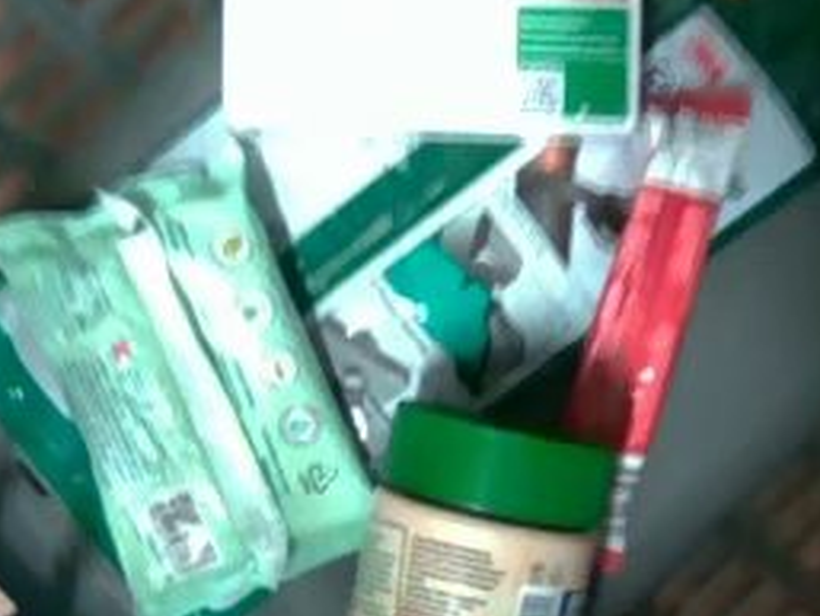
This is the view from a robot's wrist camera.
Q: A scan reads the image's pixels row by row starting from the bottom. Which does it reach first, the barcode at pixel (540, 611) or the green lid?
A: the barcode
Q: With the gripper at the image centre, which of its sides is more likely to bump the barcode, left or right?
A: right
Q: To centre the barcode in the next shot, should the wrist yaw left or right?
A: right
